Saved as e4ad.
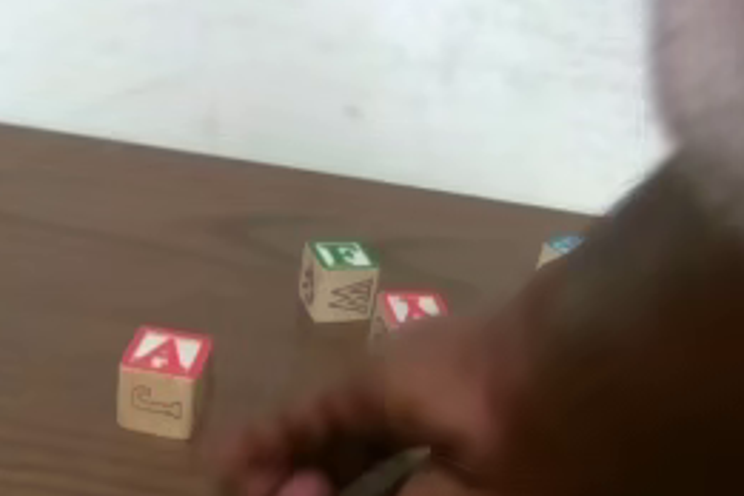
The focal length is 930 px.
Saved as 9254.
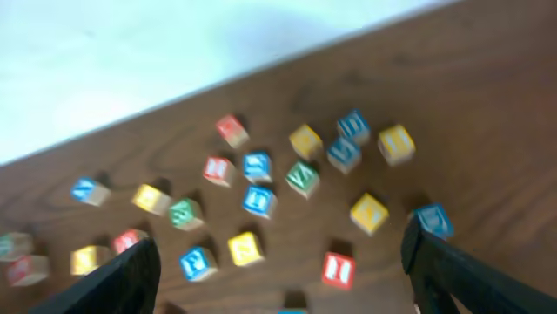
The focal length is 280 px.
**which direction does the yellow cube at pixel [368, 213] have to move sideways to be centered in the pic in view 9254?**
left

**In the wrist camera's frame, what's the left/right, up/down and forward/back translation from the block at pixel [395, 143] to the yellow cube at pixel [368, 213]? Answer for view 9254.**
left 4.1 centimetres; down 8.0 centimetres; back 2.5 centimetres

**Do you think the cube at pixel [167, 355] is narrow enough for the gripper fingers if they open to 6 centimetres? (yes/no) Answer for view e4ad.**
yes

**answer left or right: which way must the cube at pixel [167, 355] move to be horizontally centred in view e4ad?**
right

